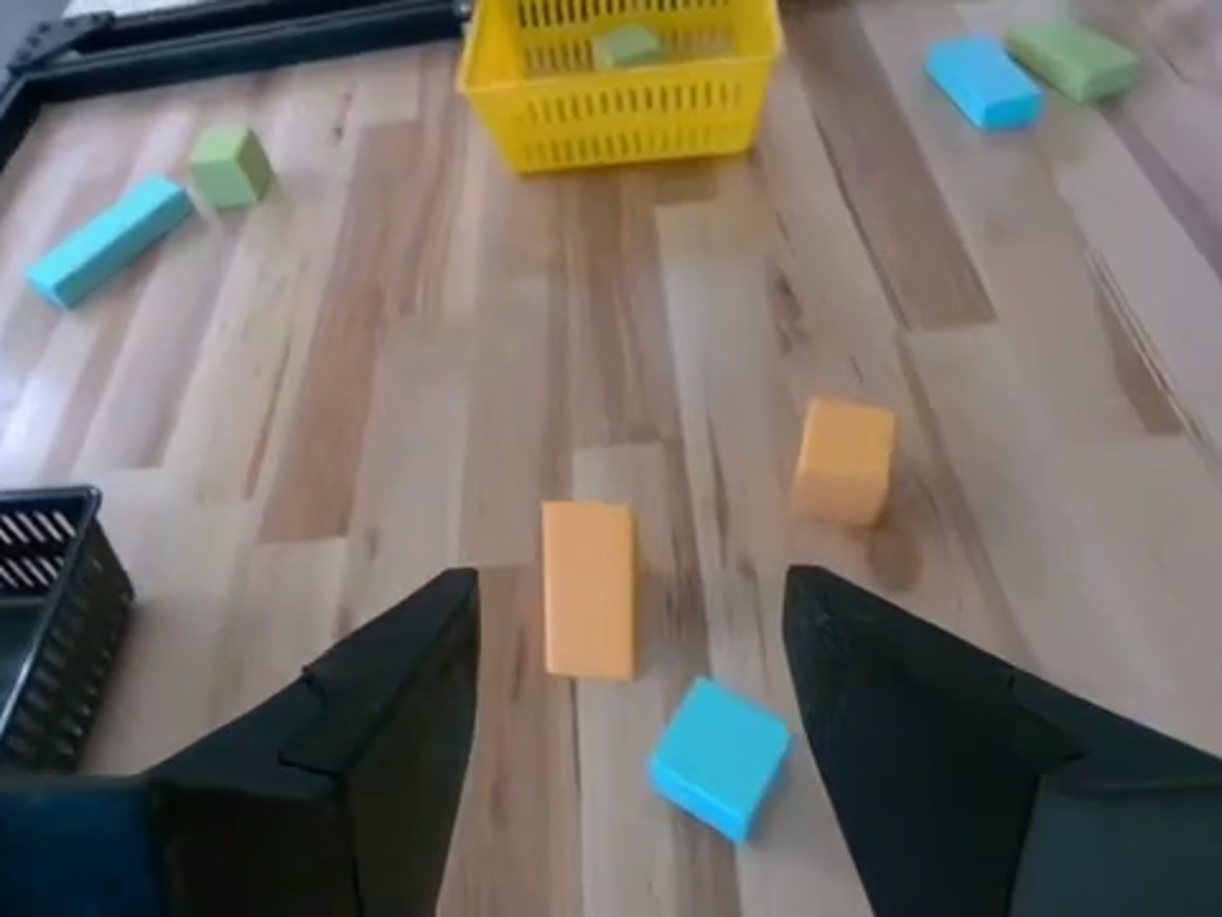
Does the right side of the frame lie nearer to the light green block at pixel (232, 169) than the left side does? no
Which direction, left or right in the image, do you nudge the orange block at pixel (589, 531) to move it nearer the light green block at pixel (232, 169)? left
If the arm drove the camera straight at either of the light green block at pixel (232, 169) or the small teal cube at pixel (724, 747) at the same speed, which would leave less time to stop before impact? the small teal cube
